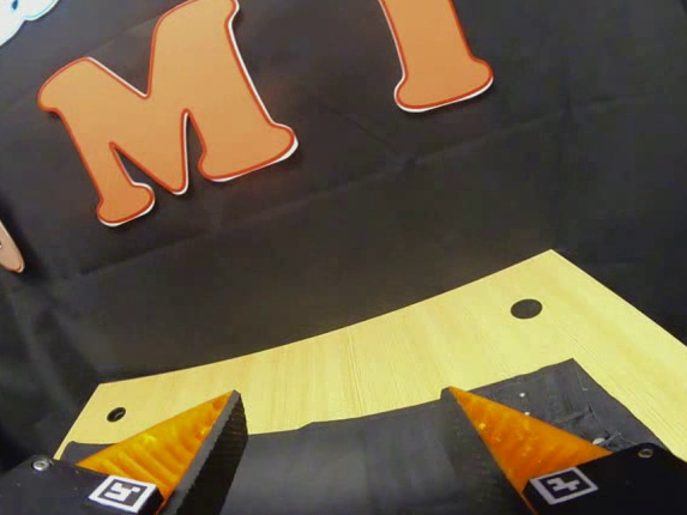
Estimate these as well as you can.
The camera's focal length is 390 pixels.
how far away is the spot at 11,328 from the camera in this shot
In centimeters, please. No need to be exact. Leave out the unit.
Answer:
63
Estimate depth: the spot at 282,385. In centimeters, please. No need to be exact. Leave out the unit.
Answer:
66
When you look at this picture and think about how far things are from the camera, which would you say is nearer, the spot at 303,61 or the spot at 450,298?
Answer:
spot at 303,61
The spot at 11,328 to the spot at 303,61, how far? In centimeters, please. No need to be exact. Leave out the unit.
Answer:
90
